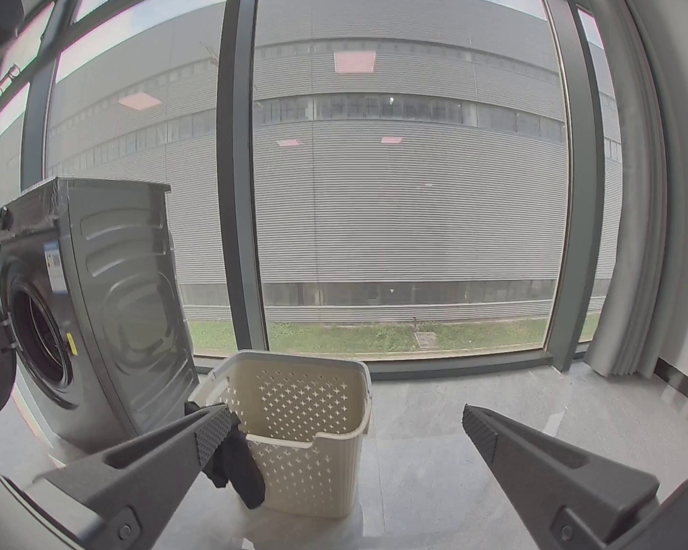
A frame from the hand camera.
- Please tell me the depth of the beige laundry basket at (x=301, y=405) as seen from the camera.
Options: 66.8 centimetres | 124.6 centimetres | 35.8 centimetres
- 66.8 centimetres
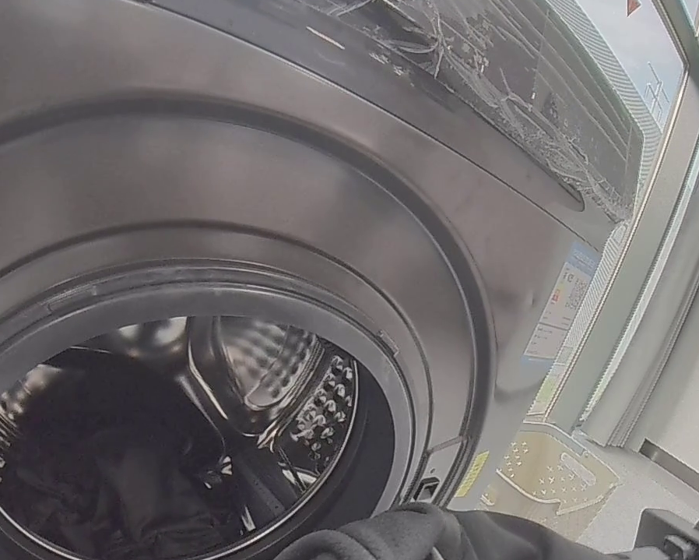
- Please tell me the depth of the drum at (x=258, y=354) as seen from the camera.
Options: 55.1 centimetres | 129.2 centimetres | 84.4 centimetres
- 55.1 centimetres
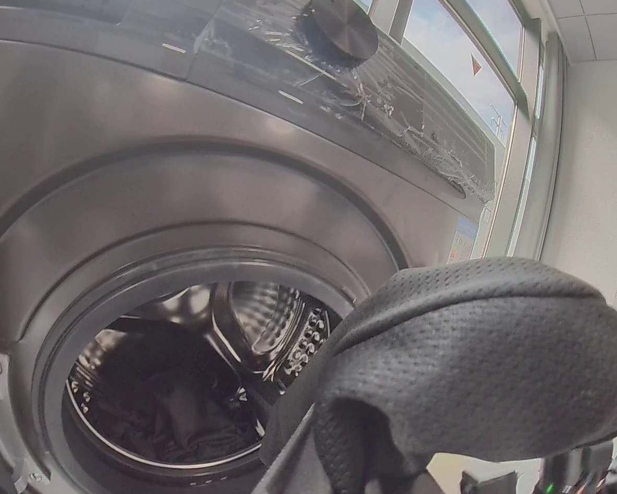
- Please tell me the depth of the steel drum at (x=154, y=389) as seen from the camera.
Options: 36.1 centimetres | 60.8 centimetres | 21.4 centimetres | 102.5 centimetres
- 36.1 centimetres
